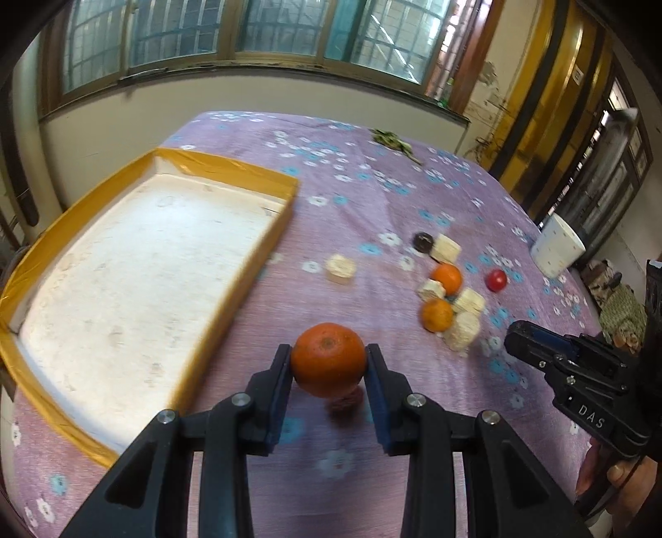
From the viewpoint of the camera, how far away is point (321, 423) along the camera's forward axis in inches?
6.18

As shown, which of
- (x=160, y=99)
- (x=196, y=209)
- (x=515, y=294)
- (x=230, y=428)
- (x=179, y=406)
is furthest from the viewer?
(x=160, y=99)

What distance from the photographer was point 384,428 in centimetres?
7.1

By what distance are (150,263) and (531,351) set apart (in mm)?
321

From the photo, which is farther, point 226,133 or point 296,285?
point 226,133

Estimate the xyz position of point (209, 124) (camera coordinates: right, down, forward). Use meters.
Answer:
(-0.263, -0.358, 0.441)

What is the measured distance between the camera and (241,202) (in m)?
0.281

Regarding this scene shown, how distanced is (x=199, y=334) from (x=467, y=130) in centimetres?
165.7

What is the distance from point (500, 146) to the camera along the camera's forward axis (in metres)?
1.125

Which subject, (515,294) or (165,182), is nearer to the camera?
(165,182)

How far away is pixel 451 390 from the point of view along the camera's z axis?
0.190 meters

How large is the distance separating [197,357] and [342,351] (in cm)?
8.6

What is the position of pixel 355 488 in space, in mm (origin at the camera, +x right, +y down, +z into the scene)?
(19, 136, 129)

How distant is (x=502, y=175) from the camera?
1.167 m

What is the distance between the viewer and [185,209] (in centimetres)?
25.2

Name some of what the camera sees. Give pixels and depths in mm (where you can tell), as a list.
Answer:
- yellow tray (232,286): 163 mm
- red tomato (495,280): 276 mm
- dark fruit (423,241): 288 mm
- white dotted cup (557,247)

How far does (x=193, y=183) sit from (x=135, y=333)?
21.7cm

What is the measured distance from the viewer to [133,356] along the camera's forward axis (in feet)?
0.476
